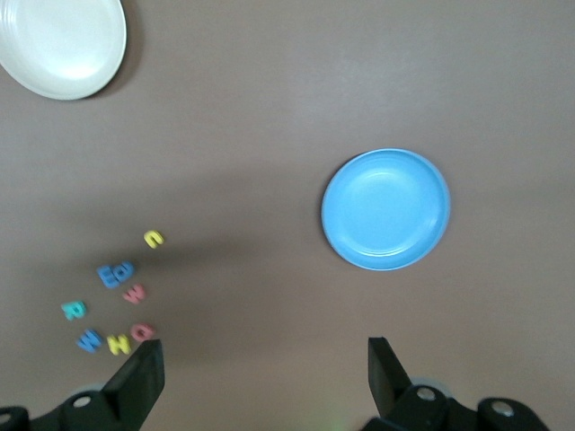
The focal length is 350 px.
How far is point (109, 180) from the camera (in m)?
0.560
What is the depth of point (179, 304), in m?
0.613
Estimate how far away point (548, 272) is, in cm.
59.3
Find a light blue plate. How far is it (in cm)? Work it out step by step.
Pixel: (386, 201)
Opposite edges: (322, 209), (449, 209)
Apparent span = 449 - 322 = 127 px
Real span ≈ 20.1 cm
Distance = focal length × real span / apparent span = 350 × 20.1 / 127 = 55.4 cm
